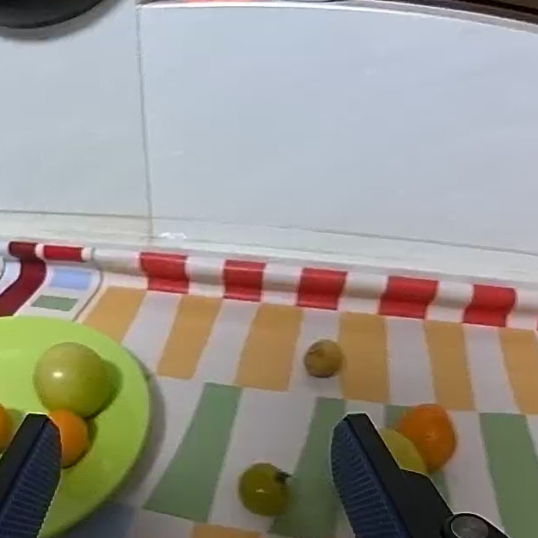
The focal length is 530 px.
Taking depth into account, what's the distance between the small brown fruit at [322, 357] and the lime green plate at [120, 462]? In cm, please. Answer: They're about 15.9 cm apart.
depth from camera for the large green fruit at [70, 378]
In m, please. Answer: Roughly 0.312 m from the viewpoint.
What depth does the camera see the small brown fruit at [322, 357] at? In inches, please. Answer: The small brown fruit at [322, 357] sits about 14.1 in away.
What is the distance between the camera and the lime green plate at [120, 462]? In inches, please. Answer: Roughly 11.1 in from the viewpoint.
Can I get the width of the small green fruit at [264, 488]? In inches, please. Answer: About 1.1 in across.
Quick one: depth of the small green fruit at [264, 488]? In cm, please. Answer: The small green fruit at [264, 488] sits about 26.1 cm away.
